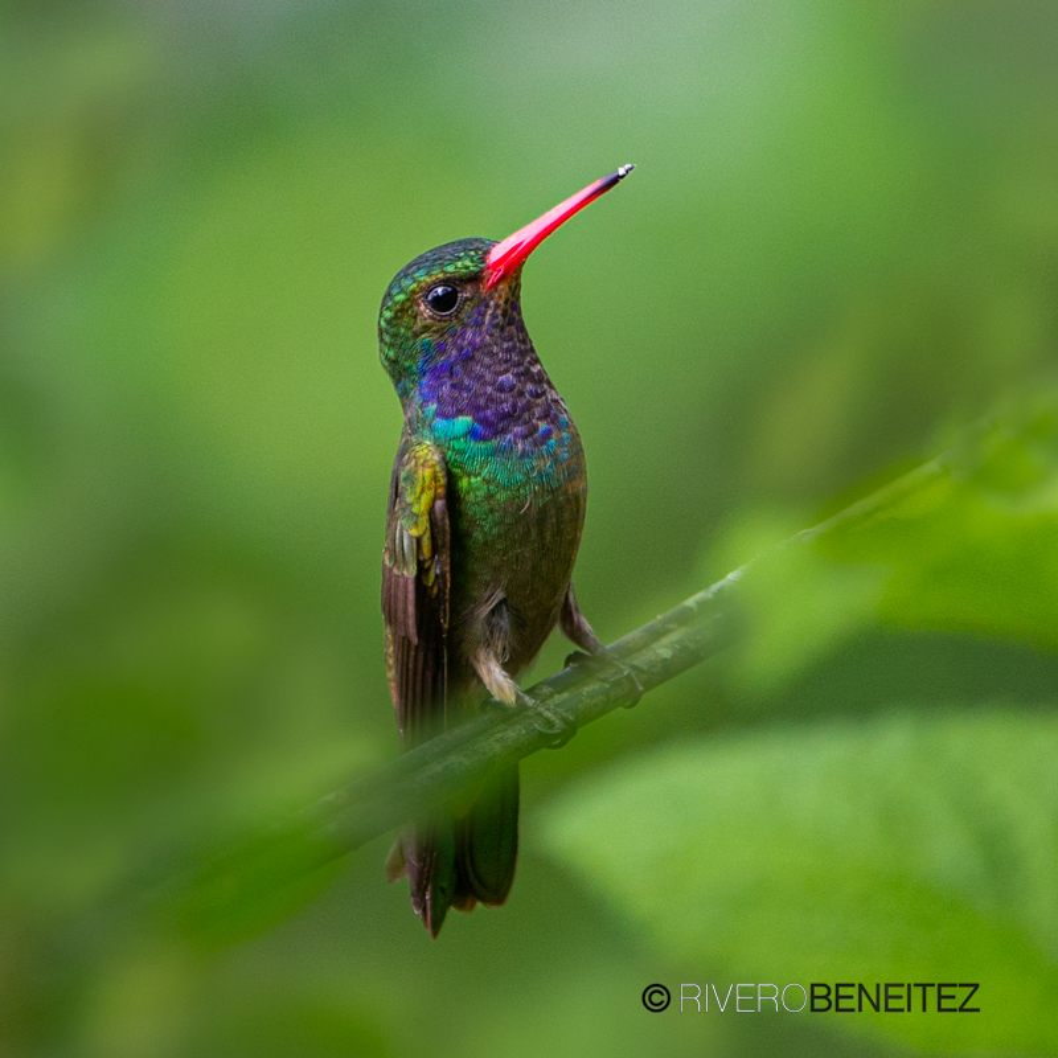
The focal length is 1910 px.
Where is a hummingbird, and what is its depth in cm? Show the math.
Location: (474, 536)
Edges: (437, 933), (484, 240)
Size in pixels = √((484 - 437)² + (933 - 240)²) = 695 px
Physical size ≈ 7.3 cm
Depth = focal length · physical size / size in pixels = 1910 · 7.3 / 695 = 20.1 cm
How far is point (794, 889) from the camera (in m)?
0.12
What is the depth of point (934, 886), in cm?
11.7
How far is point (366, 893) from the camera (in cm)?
24.7
